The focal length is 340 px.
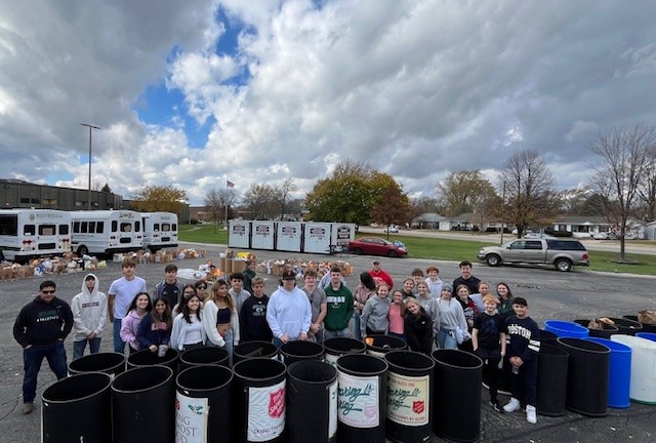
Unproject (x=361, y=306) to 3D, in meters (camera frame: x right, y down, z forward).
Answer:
(0.61, 1.54, 6.17)

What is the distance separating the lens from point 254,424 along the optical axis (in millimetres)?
3354

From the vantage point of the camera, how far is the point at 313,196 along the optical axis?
47.8 metres

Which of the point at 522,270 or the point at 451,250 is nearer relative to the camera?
the point at 522,270

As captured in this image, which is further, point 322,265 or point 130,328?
point 322,265

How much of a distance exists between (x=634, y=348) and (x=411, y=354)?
11.5ft

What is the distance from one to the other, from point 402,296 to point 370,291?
0.89m

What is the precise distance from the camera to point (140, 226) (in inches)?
788

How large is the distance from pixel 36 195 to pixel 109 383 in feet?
228

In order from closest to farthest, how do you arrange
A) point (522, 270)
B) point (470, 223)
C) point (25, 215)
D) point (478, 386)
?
1. point (478, 386)
2. point (25, 215)
3. point (522, 270)
4. point (470, 223)

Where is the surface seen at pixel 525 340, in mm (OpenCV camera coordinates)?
(2569, 1555, 4418)

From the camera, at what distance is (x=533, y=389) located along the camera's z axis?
14.4ft

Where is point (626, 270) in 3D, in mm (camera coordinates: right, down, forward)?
(17363, 2829, 19719)

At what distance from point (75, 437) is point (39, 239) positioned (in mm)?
16977

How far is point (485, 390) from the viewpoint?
5168 millimetres

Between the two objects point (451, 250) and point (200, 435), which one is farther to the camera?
point (451, 250)

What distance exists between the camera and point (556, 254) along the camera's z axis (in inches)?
749

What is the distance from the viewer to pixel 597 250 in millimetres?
33562

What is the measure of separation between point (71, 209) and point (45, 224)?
5461 cm

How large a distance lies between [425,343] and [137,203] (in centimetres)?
6007

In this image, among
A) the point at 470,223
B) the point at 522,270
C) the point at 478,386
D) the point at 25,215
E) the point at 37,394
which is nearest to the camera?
the point at 478,386

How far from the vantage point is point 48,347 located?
14.0 ft

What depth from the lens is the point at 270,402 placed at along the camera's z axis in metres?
3.41
